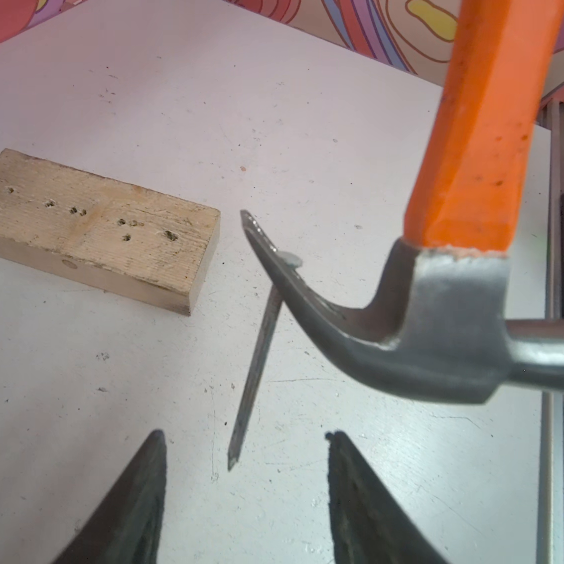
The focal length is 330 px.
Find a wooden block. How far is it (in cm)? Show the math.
Position in the image: (118, 236)
Endpoints: (64, 277), (95, 175)
Size in the image = √((95 - 64)² + (277 - 175)²) = 107 px
True size ≈ 8.6 cm
Depth = focal length × true size / size in the image = 330 × 8.6 / 107 = 26.5 cm
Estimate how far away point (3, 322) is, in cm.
25.7
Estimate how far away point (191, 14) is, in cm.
53.8
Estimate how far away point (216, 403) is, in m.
0.241
